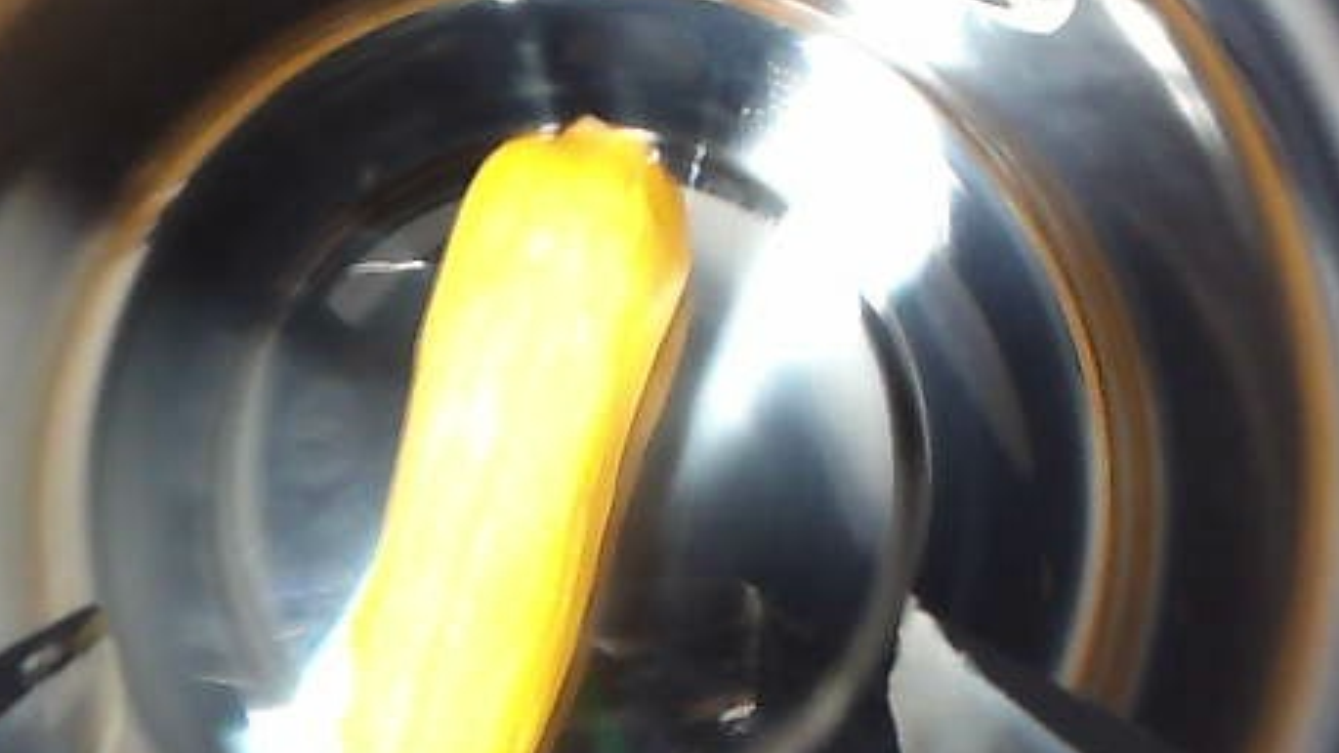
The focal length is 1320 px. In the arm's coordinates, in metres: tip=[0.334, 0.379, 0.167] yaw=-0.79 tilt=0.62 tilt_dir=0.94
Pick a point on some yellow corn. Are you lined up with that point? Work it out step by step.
Yellow corn: pixel (499, 522)
Where the gripper would land if it went straight down: (551, 661)
Error right in the picture ≈ -0.008 m
Error up in the picture ≈ 0.020 m
Picture right, in the arm's axes = (cos(yaw), sin(yaw)) = (cos(-0.79), sin(-0.79)) = (0.704, -0.710)
Picture up, in the arm's axes = (-sin(yaw), cos(yaw)) = (0.710, 0.704)
Move = error right * picture right + error up * picture up = -0.008 * (0.704, -0.710) + 0.020 * (0.710, 0.704) = (0.009, 0.020) m
Goal = tip + move = (0.334, 0.379) + (0.009, 0.020) = (0.343, 0.399) m
Distance to move = sqrt(0.009^2 + 0.020^2) = 0.022 m
Lined up (within 0.02 m)? 0.022 >= 0.02, so no
